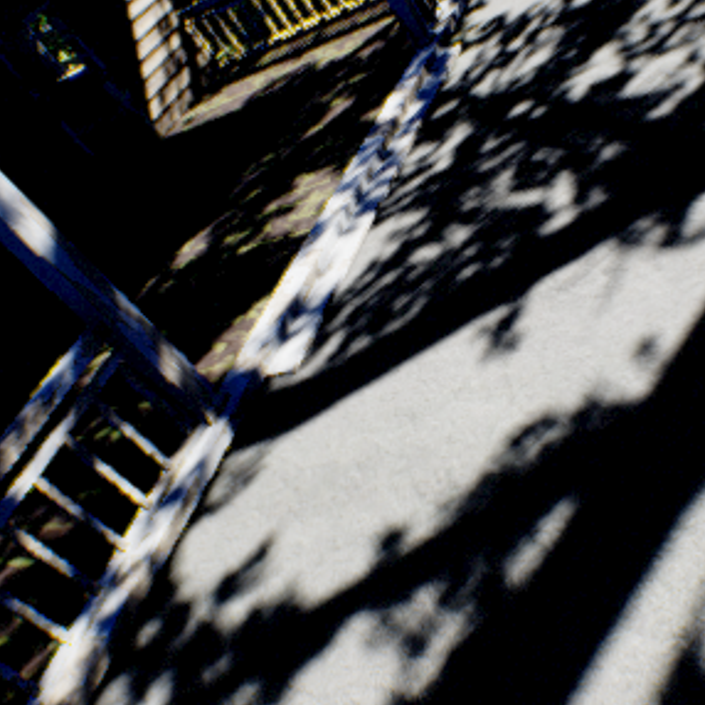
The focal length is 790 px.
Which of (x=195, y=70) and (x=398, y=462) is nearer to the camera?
(x=398, y=462)

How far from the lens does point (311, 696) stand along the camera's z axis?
3734 mm

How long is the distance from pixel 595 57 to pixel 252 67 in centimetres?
688

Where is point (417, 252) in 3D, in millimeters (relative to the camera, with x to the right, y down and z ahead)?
(499, -758, 5769)

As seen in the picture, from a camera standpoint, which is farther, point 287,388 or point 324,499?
point 287,388

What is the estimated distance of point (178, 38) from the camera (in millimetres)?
12178

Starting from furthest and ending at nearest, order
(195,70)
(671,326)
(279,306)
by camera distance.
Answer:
(195,70) → (279,306) → (671,326)

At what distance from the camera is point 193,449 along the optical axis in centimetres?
528

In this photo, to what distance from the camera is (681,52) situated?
5596mm

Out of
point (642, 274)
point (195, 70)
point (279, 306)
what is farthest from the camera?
point (195, 70)

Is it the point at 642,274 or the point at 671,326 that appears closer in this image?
the point at 671,326

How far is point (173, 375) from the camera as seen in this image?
5.16 m

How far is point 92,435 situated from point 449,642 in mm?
3770

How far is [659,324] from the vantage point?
12.9 feet

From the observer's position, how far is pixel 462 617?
11.6 ft

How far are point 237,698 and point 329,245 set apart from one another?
11.1 ft

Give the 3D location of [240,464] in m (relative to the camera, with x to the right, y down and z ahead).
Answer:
(-0.67, 0.67, 5.23)

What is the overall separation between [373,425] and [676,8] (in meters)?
4.45

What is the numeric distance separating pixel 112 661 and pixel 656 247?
3.75 metres

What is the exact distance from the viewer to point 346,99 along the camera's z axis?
8613mm

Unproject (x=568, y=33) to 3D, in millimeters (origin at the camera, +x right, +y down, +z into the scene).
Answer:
(2035, -3025, 6949)

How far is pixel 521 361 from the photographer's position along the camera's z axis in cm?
436

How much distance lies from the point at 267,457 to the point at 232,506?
0.35 metres
